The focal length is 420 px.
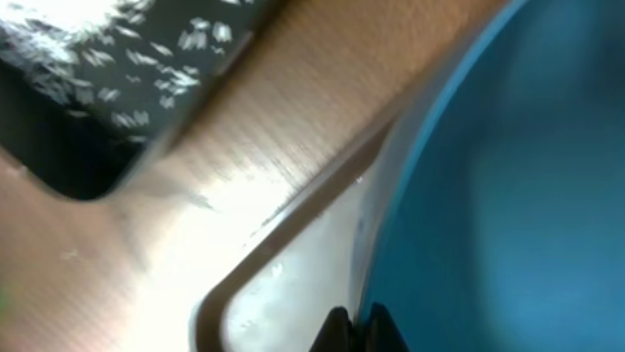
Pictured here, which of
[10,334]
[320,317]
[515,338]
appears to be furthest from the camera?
[10,334]

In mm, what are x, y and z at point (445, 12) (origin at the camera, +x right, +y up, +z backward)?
(59, 72, -181)

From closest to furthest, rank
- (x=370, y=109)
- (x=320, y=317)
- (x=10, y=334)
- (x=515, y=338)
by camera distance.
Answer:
(x=515, y=338) → (x=370, y=109) → (x=320, y=317) → (x=10, y=334)

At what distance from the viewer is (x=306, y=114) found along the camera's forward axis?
20.1 cm

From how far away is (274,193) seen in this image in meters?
0.212

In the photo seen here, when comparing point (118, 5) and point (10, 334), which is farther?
point (10, 334)

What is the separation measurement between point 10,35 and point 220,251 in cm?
14.5

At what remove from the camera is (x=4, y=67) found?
8.70 inches

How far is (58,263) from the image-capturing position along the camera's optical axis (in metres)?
0.243

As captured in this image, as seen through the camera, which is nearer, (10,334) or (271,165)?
(271,165)

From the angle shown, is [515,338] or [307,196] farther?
[307,196]

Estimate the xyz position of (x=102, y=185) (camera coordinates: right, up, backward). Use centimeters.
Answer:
(-9.1, -0.4, -19.1)

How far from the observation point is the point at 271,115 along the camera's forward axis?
0.670 feet

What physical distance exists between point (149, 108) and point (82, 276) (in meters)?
0.105

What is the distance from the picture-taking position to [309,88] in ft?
0.650

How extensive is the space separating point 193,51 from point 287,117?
0.053 m

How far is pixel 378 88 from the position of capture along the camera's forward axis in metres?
0.192

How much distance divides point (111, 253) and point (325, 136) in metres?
0.134

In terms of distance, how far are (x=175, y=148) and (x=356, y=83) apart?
96 millimetres

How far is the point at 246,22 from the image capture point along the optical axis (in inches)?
7.67

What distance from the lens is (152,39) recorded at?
20.4 centimetres

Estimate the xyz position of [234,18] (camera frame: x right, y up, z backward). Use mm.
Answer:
(-35, 71, -195)

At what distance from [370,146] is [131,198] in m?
0.128
